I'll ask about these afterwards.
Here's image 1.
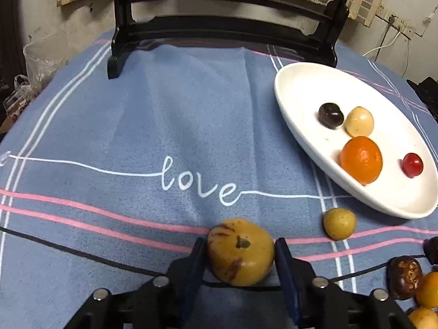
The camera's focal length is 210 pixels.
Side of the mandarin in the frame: right.
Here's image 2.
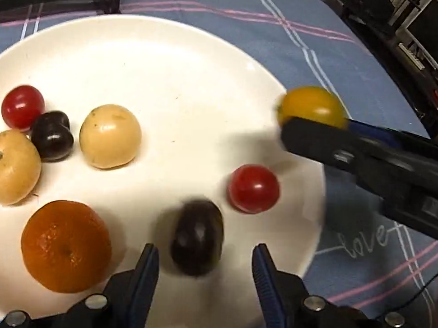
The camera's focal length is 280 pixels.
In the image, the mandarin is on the left.
